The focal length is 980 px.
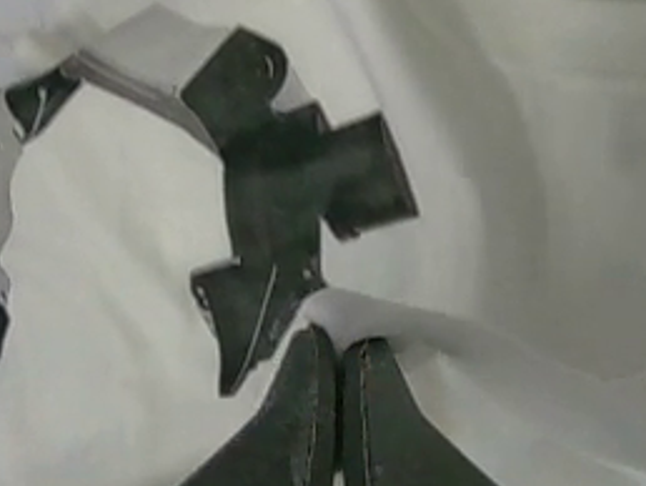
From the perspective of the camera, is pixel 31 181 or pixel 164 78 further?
pixel 31 181

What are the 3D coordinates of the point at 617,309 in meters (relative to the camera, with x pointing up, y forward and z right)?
(-0.019, 0.281, 0.085)

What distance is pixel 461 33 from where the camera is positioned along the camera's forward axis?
0.302m

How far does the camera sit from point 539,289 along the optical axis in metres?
0.289

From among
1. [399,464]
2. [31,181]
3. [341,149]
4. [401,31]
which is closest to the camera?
[399,464]

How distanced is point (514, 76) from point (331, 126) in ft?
0.206

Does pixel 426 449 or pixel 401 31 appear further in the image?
pixel 401 31

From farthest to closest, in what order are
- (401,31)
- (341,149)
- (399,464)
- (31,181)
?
(31,181) → (341,149) → (401,31) → (399,464)

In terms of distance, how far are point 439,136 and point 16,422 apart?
9.54 inches

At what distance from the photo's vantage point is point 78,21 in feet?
1.337

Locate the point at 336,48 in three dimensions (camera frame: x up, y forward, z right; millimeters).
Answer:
(62, 314, 5)

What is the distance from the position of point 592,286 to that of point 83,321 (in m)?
0.215

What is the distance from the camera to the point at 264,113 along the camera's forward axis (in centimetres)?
33.7

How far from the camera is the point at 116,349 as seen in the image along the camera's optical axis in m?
0.397

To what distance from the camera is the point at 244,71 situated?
336 millimetres

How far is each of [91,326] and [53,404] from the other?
1.62 inches

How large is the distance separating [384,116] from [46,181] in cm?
14.0

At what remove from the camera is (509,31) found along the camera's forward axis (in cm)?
30.3

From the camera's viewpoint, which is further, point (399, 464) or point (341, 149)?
point (341, 149)

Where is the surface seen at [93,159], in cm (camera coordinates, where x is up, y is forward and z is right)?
(3.1, 36.3, -8.4)

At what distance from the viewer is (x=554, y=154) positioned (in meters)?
0.293

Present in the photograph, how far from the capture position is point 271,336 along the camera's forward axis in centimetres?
35.5

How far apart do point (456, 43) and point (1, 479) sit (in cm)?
28.3
